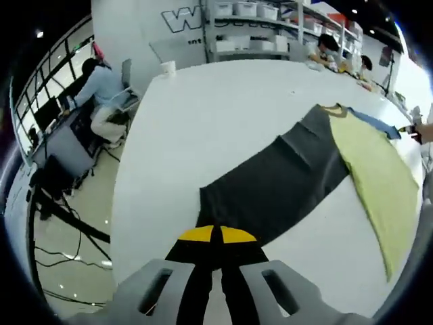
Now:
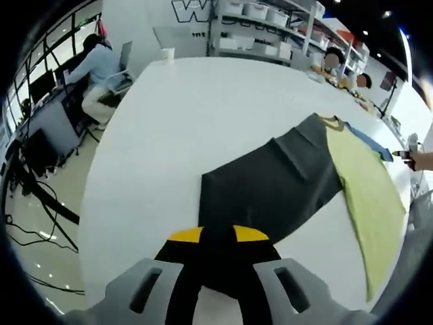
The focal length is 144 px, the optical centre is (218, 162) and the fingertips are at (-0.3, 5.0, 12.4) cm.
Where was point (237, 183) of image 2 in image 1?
[250, 181]
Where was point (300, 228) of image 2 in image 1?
[307, 216]
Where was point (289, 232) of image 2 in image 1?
[297, 221]
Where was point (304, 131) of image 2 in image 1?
[308, 124]
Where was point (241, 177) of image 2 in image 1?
[252, 177]
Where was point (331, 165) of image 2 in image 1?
[336, 152]
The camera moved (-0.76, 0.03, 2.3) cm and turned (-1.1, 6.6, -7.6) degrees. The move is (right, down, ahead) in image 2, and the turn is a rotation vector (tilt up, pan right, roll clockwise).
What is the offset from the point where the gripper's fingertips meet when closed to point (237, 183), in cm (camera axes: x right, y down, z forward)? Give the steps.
Match in image 1: (250, 181)
Lens distortion: small
With the camera's turn undone = (250, 181) rotated by (1.1, -6.6, 7.6) degrees = (230, 181)
Shift in x = 230 - 237 = -7 px, too small to triangulate
Depth ≈ 16.6 cm
Right of the camera = (x - centre x) * depth / focal length = (237 - 218) * 16.6 / 144 = 2.2 cm
Down from the camera = (y - centre y) * depth / focal length = (183 - 162) * 16.6 / 144 = 2.4 cm
From the fingertips = (right, down, depth) - fingertips = (2.2, 2.4, 16.6) - (-0.3, 5.0, 12.4) = (2.5, -2.6, 4.2) cm
Is that point where the fingertips would close? no
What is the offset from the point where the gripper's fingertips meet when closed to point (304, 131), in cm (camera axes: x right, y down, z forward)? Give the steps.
Match in image 1: (308, 124)
Lens distortion: too large to triangulate
Depth ≈ 25.2 cm
Right of the camera ≈ 17.4 cm
Down from the camera ≈ -6.3 cm
From the fingertips = (right, down, depth) - fingertips = (17.4, -6.3, 25.2) - (-0.3, 5.0, 12.4) = (17.7, -11.3, 12.8) cm
Is that point where the fingertips would close? no
